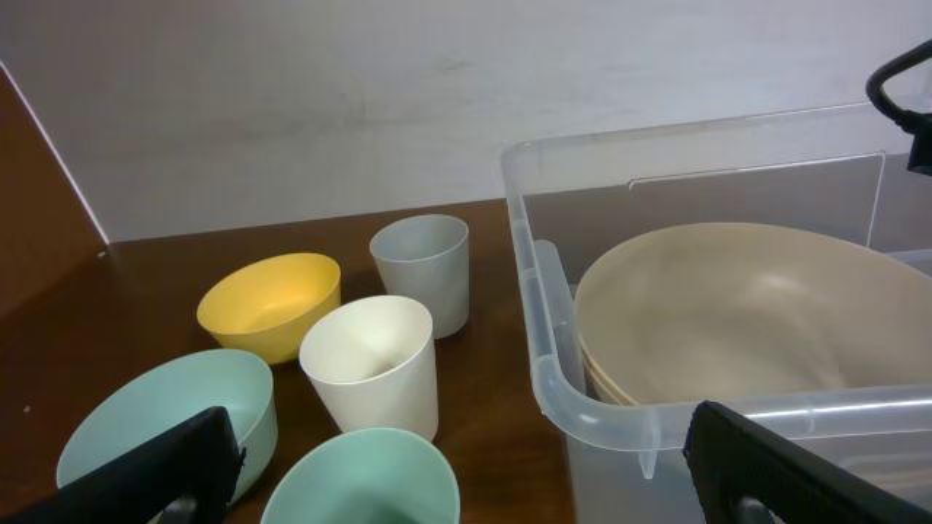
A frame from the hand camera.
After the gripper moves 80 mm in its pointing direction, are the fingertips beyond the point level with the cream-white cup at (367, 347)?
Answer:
no
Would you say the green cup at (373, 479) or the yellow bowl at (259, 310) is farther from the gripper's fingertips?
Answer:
yellow bowl
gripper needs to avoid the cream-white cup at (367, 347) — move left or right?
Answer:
right
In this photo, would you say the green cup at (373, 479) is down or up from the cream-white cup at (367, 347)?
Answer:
down
